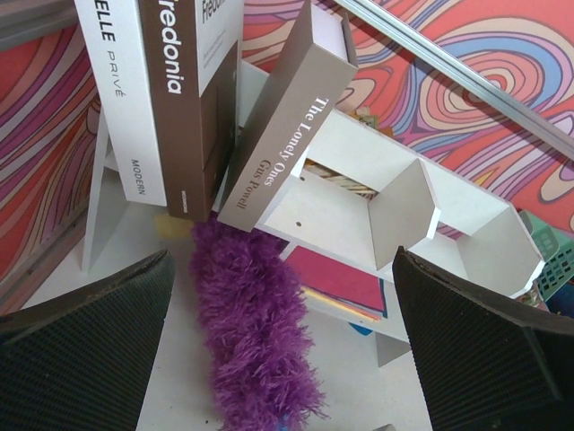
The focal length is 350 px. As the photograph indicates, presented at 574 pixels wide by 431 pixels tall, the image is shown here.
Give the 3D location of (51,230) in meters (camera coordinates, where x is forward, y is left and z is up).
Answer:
(0.601, 0.406, -0.026)

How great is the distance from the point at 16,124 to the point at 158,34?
10.06 inches

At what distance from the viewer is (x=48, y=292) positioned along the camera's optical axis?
0.505 metres

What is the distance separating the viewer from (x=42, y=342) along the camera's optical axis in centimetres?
6.8

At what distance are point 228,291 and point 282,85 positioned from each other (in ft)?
0.830

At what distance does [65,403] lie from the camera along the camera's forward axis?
0.249ft

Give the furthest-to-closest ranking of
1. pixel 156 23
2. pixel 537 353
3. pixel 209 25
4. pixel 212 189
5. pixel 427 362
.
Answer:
pixel 212 189, pixel 209 25, pixel 156 23, pixel 427 362, pixel 537 353

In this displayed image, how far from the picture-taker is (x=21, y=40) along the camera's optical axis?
292 millimetres

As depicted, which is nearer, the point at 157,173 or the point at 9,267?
the point at 157,173

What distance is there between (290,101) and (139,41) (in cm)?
12.1

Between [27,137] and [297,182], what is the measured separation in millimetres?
347

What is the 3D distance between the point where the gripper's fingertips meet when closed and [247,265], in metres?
0.311

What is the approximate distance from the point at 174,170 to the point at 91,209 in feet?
0.603

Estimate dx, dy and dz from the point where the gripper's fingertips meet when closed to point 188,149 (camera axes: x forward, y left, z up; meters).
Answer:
(0.162, 0.085, 0.076)

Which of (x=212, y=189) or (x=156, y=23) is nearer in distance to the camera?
(x=156, y=23)

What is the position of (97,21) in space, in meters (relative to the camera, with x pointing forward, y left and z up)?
(0.243, 0.133, 0.135)

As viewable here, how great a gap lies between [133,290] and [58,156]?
1.657ft

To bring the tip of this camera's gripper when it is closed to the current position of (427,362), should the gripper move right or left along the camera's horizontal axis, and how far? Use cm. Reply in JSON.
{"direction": "right", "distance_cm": 4.8}

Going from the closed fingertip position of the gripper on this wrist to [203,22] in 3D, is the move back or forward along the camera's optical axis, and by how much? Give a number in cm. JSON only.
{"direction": "forward", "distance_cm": 10.6}

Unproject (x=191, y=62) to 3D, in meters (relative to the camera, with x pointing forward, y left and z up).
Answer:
(0.258, 0.071, 0.112)

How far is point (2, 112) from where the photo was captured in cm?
35.9

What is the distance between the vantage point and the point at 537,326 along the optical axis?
6.8 cm

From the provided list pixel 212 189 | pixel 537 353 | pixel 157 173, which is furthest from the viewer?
pixel 212 189

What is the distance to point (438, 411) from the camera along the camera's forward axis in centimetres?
10.6

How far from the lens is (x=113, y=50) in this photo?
0.256m

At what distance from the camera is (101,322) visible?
0.090 m
